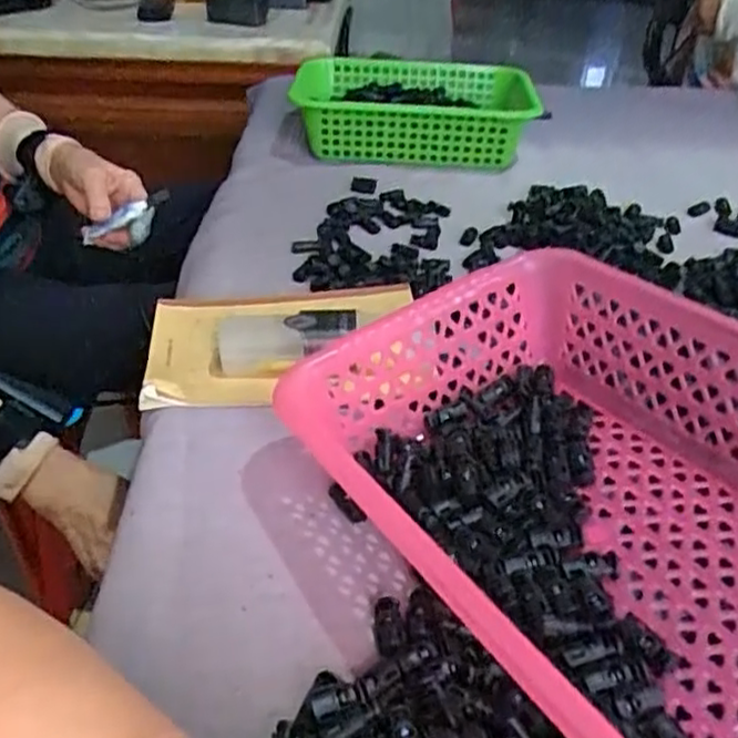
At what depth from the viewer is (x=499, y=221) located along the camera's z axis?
79.2cm

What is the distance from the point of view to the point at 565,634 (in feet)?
1.101

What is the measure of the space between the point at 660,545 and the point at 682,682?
0.243ft

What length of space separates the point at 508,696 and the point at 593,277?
0.833ft

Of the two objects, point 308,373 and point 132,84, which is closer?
point 308,373

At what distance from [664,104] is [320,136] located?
606mm

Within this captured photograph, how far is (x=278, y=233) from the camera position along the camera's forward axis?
0.794 meters

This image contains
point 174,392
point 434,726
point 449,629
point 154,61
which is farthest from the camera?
point 154,61

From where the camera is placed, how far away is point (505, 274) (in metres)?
0.485

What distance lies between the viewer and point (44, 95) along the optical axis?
1.822m

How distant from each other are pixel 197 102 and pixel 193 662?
5.463 feet

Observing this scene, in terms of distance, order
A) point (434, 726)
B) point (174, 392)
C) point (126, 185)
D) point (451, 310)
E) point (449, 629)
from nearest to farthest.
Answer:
point (434, 726), point (449, 629), point (451, 310), point (174, 392), point (126, 185)

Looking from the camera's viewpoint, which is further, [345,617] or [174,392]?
[174,392]

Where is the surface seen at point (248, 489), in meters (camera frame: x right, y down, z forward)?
(-0.071, 0.071, 0.447)

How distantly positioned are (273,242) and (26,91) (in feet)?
4.516

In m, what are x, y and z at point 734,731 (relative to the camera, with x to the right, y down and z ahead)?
(0.146, 0.145, 0.303)

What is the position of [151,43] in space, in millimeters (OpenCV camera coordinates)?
(-468, -699, 1623)

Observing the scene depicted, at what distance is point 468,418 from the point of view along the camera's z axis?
1.521 feet

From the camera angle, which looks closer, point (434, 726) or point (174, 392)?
point (434, 726)

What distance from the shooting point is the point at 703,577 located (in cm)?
36.0

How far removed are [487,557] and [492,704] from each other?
2.86 inches

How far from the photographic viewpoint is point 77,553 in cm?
61.2

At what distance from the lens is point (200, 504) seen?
1.436 feet
